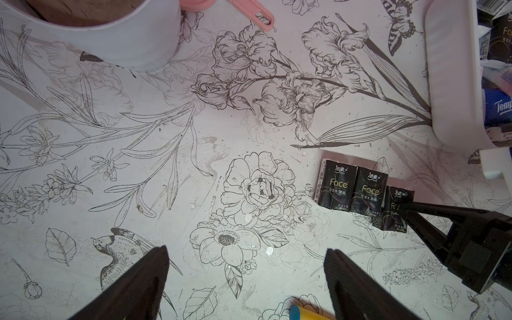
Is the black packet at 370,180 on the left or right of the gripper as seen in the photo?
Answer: right
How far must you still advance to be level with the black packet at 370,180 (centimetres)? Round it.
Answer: 15cm
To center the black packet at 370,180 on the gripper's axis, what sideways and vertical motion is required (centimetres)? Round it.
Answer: right by 17cm / down by 5cm
